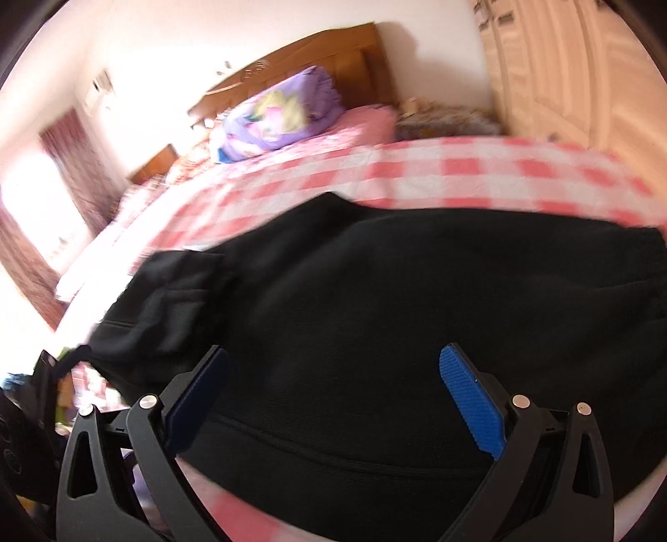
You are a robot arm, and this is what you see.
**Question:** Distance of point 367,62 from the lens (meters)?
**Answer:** 1.138 m

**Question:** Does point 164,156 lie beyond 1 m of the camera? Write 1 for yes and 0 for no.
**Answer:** 1

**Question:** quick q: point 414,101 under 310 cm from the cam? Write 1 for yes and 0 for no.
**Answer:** 1

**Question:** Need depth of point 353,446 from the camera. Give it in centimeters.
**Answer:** 12.7 cm

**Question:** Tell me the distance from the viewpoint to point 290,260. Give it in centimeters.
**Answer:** 25.3 cm

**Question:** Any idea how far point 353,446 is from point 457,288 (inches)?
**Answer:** 4.8 in

